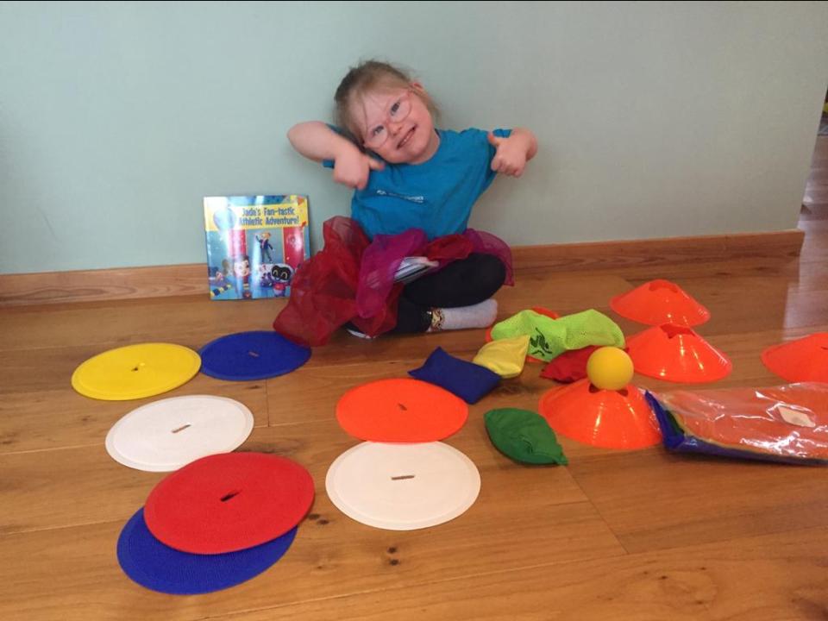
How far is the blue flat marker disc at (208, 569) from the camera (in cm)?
66.4
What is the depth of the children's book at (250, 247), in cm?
130.8
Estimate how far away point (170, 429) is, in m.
0.874
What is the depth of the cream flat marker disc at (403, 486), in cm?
77.6
